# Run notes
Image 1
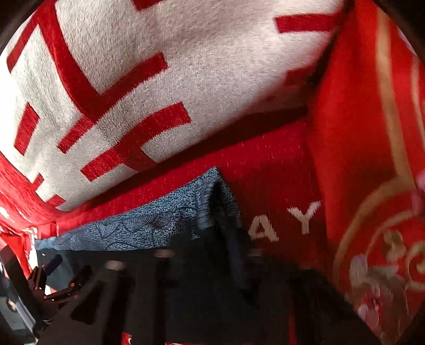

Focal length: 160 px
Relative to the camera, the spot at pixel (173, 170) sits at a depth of 148 mm.
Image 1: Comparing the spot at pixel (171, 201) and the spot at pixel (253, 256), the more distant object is the spot at pixel (171, 201).
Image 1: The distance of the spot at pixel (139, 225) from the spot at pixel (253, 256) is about 109 mm.
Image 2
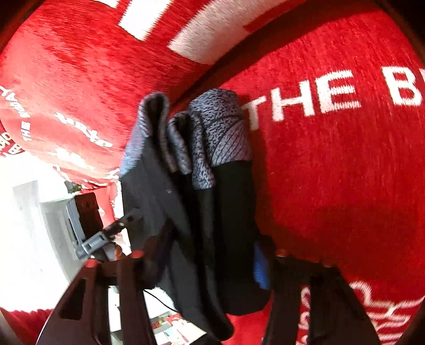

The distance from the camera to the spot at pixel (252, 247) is 107 mm.
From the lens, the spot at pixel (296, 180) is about 108 mm away.
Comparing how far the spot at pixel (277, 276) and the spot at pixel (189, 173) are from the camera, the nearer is the spot at pixel (277, 276).
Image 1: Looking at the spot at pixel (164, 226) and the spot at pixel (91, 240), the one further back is the spot at pixel (91, 240).
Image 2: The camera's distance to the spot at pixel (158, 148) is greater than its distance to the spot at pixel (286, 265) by 42 mm.
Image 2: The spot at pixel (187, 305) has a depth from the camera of 115 mm.
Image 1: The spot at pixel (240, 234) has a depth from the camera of 94 mm.
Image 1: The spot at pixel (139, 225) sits 139 mm from the camera.
